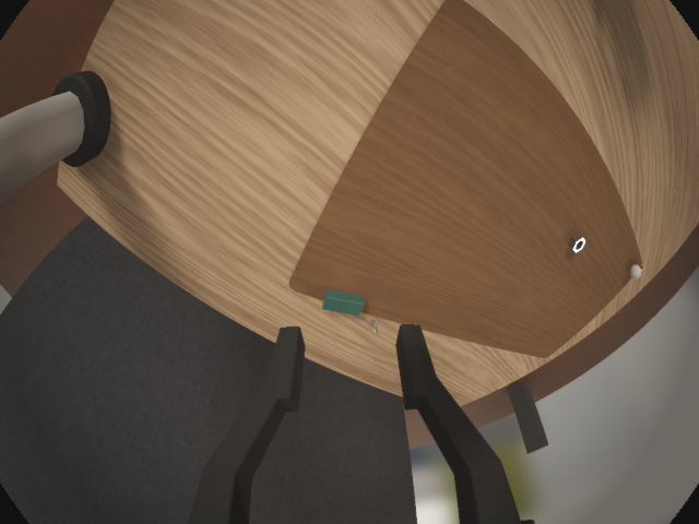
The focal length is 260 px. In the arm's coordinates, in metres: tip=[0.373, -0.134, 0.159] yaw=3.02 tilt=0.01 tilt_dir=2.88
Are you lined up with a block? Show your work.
Block: at (343, 302)
Going straight down, the gripper lands at: (346, 219)
Error right in the image ≈ -0.005 m
Error up in the image ≈ -0.085 m
Image right, in the arm's axes = (cos(yaw), sin(yaw)) = (cos(3.02), sin(3.02)) = (-0.993, 0.121)
Image up, in the arm's axes = (-sin(yaw), cos(yaw)) = (-0.121, -0.993)
Move = error right * image right + error up * image up = -0.005 * (-0.993, 0.121) + (-0.085) * (-0.121, -0.993) = (0.015, 0.084) m
New position = tip + move = (0.373, -0.134) + (0.015, 0.084) = (0.388, -0.050) m
Length of the move = sqrt(0.015^2 + 0.084^2) = 0.085 m
Lined up (within 0.02 m)? 0.085 >= 0.02, so no
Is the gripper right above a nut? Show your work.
Nut: at (575, 240)
Going straight down, the gripper lands at: (346, 219)
Error right in the image ≈ 0.257 m
Error up in the image ≈ -0.017 m
Image right, in the arm's axes = (cos(yaw), sin(yaw)) = (cos(3.02), sin(3.02)) = (-0.993, 0.121)
Image up, in the arm's axes = (-sin(yaw), cos(yaw)) = (-0.121, -0.993)
Move = error right * image right + error up * image up = 0.257 * (-0.993, 0.121) + (-0.017) * (-0.121, -0.993) = (-0.253, 0.048) m
New position = tip + move = (0.373, -0.134) + (-0.253, 0.048) = (0.120, -0.086) m
Length of the move = sqrt((-0.253)^2 + 0.048^2) = 0.258 m
Lined up (within 0.02 m)? 0.258 >= 0.02, so no
